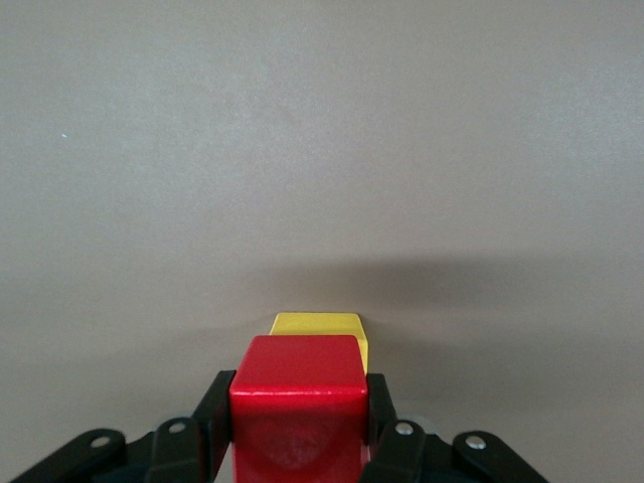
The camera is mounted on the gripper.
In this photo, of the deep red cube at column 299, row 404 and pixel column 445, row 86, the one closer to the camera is the deep red cube at column 299, row 404.
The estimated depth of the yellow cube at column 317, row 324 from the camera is 216 millimetres.
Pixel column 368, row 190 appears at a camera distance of 224 millimetres.
